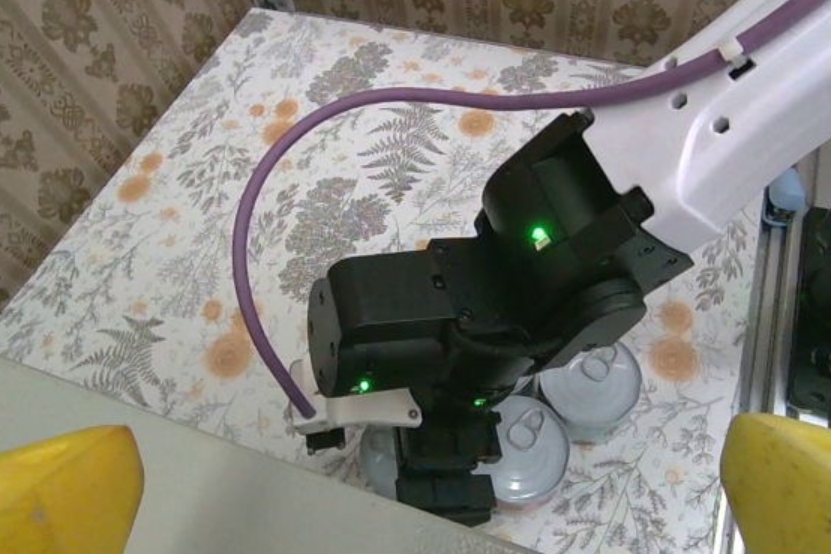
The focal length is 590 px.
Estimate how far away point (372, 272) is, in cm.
26.4
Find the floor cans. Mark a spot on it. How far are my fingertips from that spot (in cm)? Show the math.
Where the fingertips would meet: pixel (430, 449), depth ≈ 9.4 cm
Floor cans: pixel (593, 385), depth ≈ 43.4 cm
Ahead = object depth - fingertip depth = 43.4 - 9.4 = 34.0 cm
Right of the fingertips ≈ 12.8 cm
Down from the fingertips ≈ 7.7 cm
Distance = √(ahead² + right² + down²) = √(34.0² + 12.8² + 7.7²) = 37.1 cm
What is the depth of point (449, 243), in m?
0.287
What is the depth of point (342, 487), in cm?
14.1
